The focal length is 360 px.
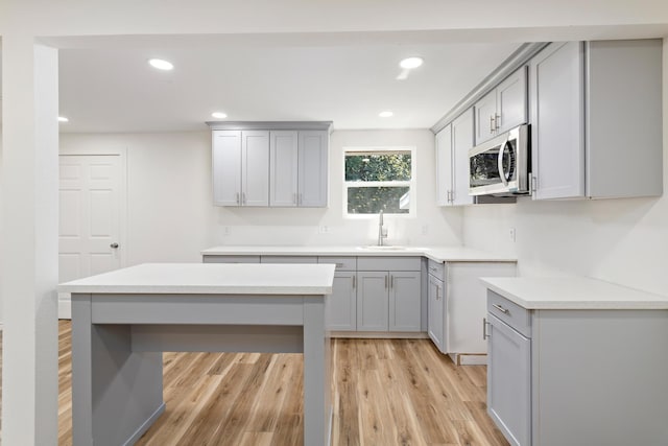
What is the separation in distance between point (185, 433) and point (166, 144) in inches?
130

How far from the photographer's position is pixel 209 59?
236 cm

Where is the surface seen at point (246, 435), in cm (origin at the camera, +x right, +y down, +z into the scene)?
(-49, 119, 204)

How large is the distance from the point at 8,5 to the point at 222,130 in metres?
2.27

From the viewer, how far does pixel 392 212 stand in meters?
4.27

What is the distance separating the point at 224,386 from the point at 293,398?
0.54 metres

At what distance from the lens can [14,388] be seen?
5.51ft

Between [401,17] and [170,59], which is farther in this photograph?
[170,59]

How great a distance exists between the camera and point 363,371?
288cm

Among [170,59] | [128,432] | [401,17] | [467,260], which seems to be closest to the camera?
[401,17]

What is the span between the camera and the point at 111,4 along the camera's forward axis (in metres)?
1.66

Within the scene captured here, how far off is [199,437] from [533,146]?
2.51 metres

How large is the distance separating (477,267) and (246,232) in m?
2.56

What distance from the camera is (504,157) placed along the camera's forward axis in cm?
227

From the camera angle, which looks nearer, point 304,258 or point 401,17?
point 401,17

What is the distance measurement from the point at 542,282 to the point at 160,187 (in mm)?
4042

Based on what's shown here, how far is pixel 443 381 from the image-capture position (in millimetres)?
2703

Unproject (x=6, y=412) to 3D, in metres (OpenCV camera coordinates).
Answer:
(-1.51, 0.87, 1.68)

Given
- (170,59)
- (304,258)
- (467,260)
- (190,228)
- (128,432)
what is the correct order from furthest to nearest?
(190,228), (304,258), (467,260), (170,59), (128,432)

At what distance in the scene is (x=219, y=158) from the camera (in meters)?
3.93

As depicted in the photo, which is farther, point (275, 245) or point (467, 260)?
point (275, 245)

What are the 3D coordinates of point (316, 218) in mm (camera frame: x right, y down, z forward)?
(-201, -49, 4246)

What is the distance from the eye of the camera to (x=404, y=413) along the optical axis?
2.27m
